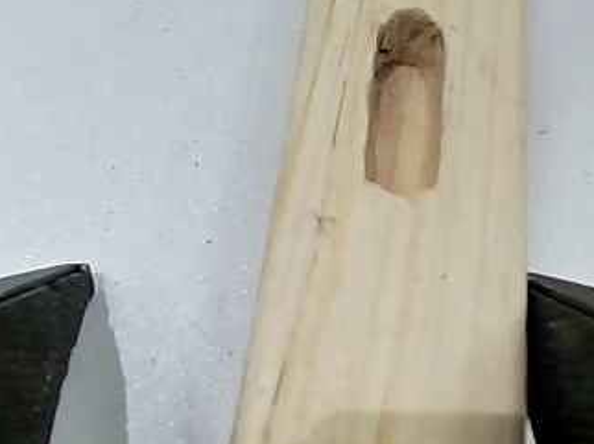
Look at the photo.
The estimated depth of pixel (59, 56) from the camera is 4.7 in.
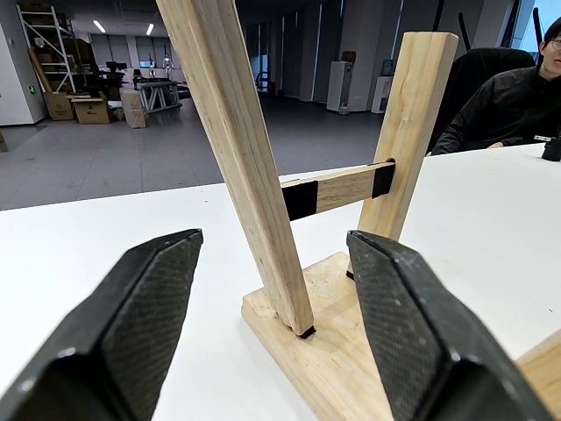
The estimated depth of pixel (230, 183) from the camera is 6.0 in.
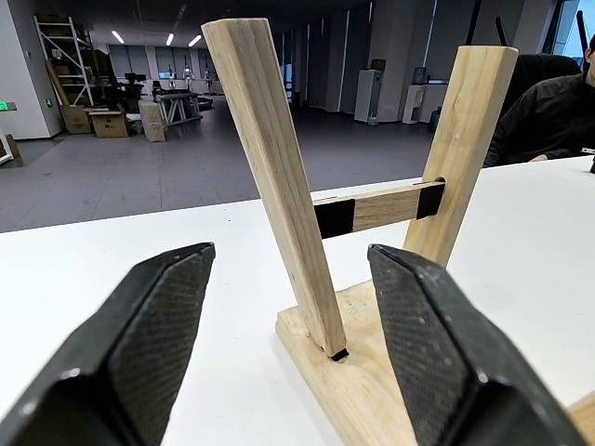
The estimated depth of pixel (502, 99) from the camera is 7.5 in.
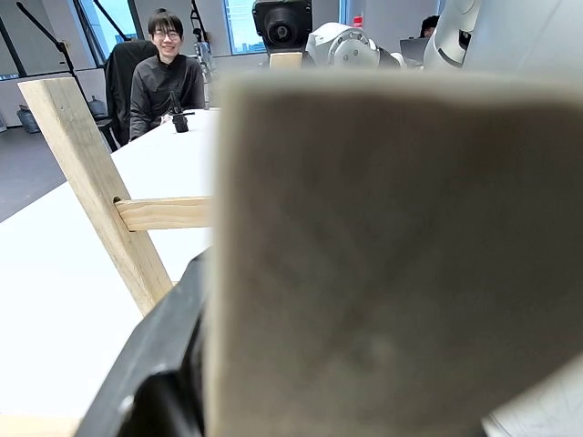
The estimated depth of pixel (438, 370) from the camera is 2.0 in.
